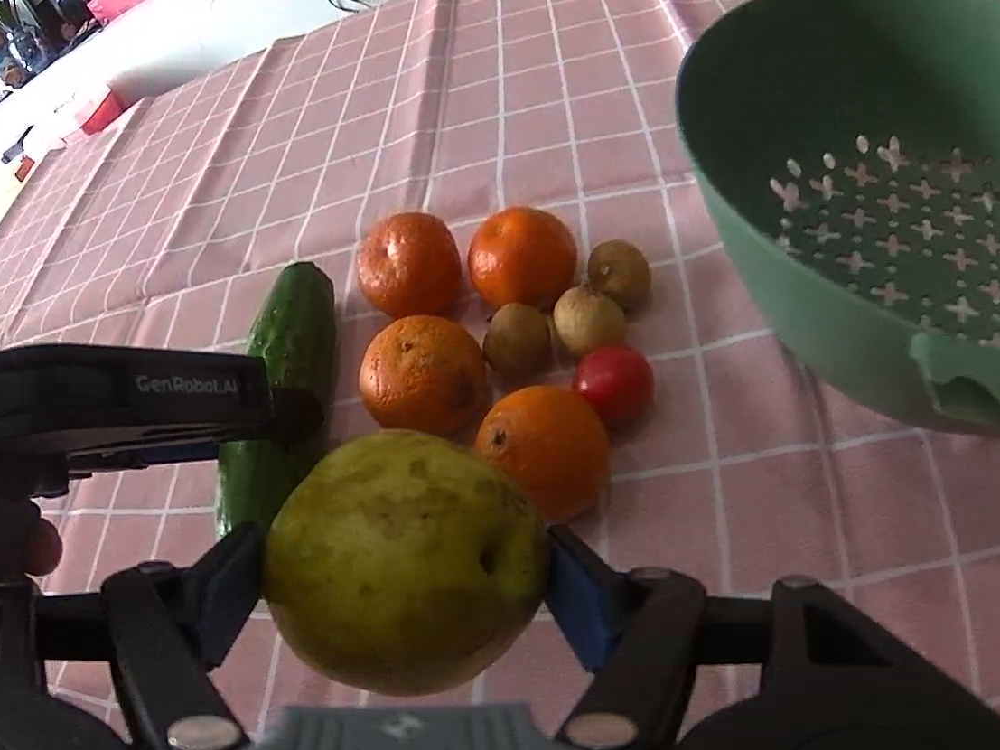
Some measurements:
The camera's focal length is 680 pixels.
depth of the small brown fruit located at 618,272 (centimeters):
24
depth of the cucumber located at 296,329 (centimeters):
27
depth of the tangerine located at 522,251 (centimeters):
24
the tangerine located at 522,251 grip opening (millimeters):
41
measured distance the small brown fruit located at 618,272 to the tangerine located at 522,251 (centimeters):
4
